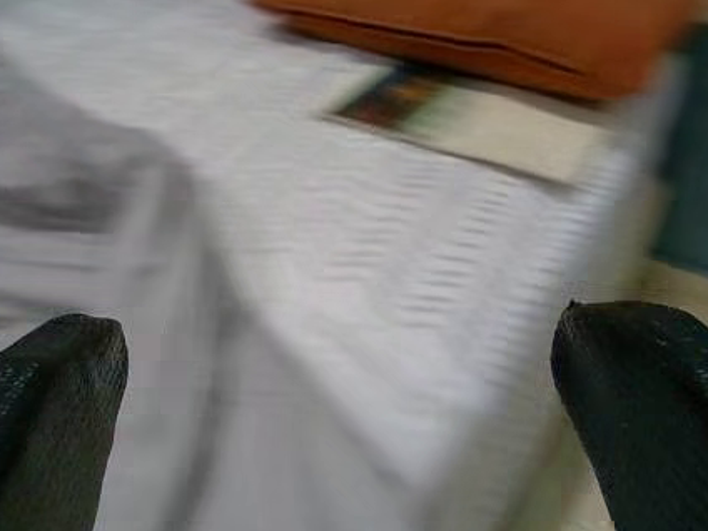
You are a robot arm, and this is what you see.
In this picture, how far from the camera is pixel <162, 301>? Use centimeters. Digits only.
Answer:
40.6
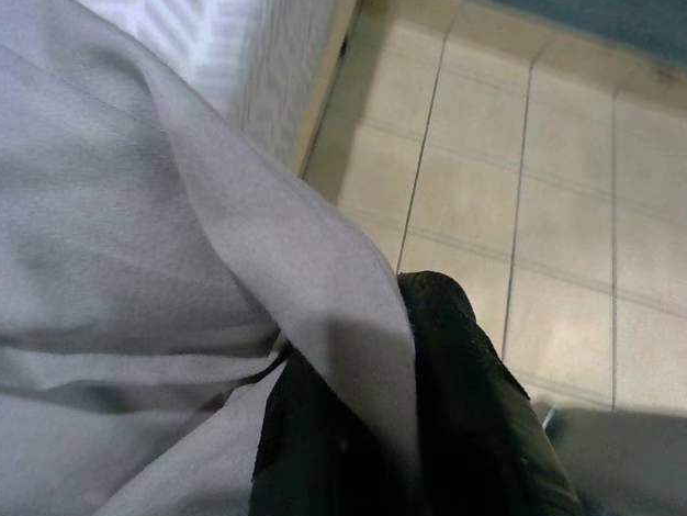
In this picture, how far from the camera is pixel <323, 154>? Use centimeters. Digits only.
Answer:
76.4
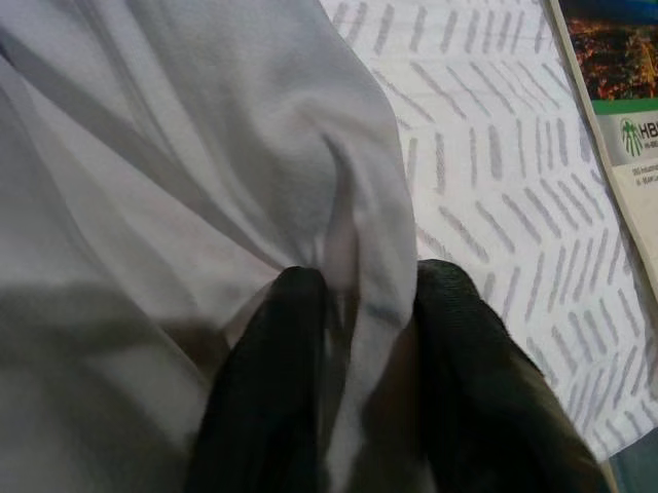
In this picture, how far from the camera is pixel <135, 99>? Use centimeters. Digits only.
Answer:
9.7
